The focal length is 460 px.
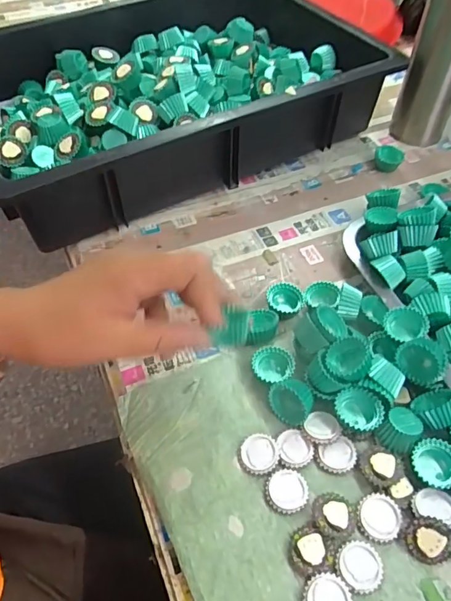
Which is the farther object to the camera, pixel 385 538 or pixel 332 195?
pixel 332 195

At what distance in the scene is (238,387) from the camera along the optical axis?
1.185 feet

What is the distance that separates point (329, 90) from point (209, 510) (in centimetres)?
39.6

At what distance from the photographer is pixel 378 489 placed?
307mm

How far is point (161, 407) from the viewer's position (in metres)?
0.35

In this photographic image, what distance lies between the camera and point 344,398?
0.34 m

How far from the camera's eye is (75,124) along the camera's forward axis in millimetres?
475

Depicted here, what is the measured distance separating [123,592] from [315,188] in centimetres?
43.8

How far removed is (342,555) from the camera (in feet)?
0.93

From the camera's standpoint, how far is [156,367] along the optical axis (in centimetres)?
37.0

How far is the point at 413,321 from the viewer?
360 millimetres

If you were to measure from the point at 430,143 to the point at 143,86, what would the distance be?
1.135 ft

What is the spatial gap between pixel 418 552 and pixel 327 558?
5.8cm

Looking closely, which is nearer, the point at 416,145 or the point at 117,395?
the point at 117,395

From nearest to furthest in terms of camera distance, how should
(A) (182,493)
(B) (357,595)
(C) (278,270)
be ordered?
1. (B) (357,595)
2. (A) (182,493)
3. (C) (278,270)

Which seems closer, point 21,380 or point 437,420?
point 437,420

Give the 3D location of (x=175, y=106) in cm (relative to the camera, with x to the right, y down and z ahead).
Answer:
(-4.9, -19.2, 46.1)

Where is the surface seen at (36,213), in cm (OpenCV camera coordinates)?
(-16.1, -7.4, 39.6)

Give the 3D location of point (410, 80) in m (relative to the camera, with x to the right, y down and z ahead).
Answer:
(0.217, -0.259, 0.546)

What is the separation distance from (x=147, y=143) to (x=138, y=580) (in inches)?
15.04

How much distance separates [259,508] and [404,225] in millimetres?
265

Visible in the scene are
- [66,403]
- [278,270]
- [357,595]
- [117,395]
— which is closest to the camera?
[357,595]

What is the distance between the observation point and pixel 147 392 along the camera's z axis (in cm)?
35.1
